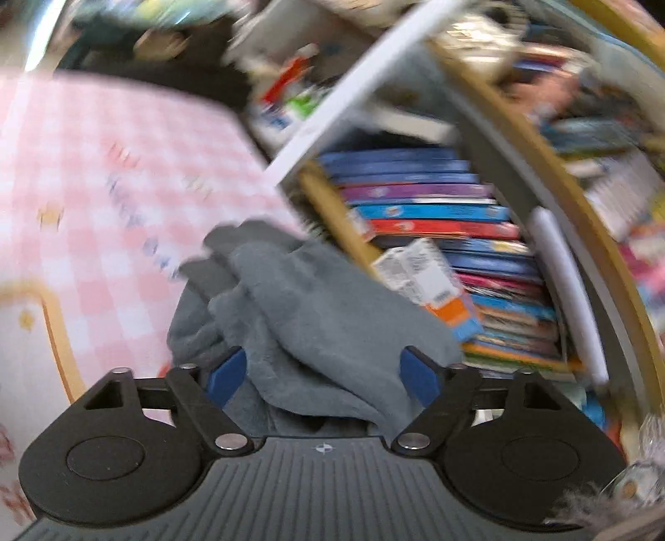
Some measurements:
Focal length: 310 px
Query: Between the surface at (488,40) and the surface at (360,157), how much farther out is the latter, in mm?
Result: 210
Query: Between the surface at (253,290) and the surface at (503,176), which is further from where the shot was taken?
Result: surface at (503,176)
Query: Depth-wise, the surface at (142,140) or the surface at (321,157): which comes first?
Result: surface at (142,140)
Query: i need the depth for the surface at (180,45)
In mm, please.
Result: 402
